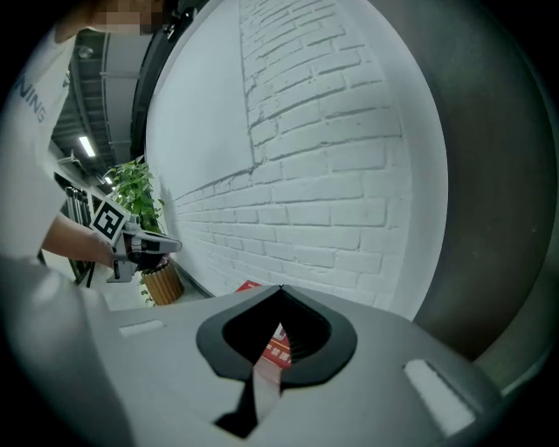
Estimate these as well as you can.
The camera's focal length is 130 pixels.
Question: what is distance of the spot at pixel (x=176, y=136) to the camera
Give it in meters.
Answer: About 0.678 meters from the camera.

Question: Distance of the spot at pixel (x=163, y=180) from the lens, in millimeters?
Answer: Roughly 1085 millimeters from the viewpoint.

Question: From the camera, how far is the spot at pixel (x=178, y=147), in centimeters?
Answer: Estimated at 68.9 centimeters.

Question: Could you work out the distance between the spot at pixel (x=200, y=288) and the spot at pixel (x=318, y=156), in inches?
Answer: Roughly 62.7 inches in a straight line.

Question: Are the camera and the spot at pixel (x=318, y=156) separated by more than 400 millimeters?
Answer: Nope.

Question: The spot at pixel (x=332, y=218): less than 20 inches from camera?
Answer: Yep.

